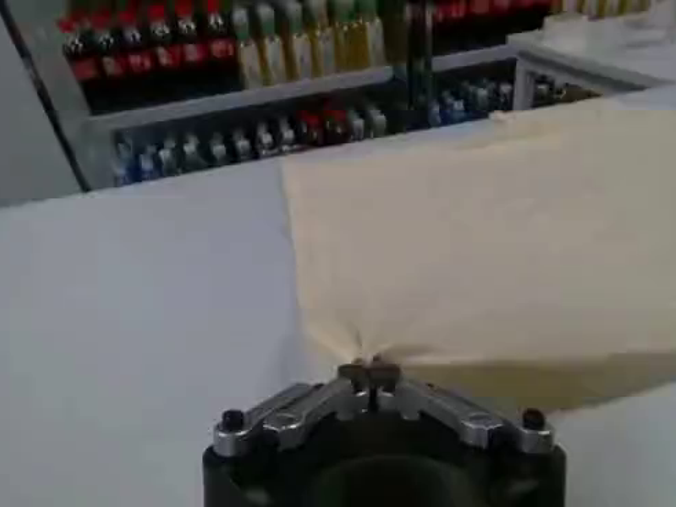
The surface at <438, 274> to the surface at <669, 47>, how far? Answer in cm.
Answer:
93.8 centimeters
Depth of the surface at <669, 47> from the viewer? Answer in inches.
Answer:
37.0 inches
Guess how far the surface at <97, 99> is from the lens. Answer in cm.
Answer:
124.4 centimeters
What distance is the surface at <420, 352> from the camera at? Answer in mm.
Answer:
308 millimeters
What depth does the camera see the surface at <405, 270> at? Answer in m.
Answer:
0.389 meters
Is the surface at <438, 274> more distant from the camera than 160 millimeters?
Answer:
yes
